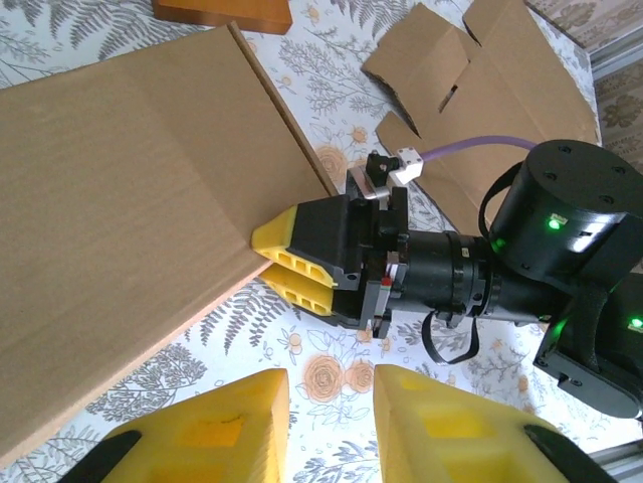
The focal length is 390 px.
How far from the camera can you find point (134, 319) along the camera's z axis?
21.7 cm

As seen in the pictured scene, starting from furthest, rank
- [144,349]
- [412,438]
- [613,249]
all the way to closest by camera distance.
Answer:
[144,349] > [613,249] > [412,438]

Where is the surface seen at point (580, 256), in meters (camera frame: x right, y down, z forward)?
(0.132, 0.007, 0.201)

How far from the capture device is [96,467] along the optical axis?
5.6 cm

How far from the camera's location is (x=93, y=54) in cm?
28.1

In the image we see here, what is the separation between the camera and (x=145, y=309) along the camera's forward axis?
0.221m

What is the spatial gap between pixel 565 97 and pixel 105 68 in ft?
2.325

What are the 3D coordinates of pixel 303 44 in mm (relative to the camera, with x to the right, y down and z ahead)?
(-21, -196, 386)

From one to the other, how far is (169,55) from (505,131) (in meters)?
0.452

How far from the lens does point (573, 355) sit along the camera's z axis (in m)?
0.218

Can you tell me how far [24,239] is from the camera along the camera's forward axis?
0.658 ft

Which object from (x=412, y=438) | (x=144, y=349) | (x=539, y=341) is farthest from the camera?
(x=539, y=341)

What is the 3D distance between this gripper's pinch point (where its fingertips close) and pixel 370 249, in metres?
0.155

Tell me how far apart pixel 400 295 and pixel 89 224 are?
7.29 inches

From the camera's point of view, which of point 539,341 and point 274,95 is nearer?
point 274,95

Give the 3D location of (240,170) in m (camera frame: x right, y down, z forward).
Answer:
(-0.058, -0.049, 0.268)

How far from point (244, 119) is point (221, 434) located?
24.1cm

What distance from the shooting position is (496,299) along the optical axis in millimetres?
245

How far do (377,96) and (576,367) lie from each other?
1.065ft

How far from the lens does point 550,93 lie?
0.637 metres

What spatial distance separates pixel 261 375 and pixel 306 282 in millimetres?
197

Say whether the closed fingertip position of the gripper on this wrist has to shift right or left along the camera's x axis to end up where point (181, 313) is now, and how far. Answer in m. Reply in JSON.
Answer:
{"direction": "left", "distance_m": 0.087}

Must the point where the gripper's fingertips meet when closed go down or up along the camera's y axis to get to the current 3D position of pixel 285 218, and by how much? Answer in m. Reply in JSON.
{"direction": "up", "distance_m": 0.049}

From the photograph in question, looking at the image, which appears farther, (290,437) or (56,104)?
(290,437)

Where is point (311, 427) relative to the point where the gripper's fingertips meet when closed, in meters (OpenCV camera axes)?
(-0.013, 0.118, 0.228)

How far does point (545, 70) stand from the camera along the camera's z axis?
640mm

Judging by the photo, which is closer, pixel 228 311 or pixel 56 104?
pixel 56 104
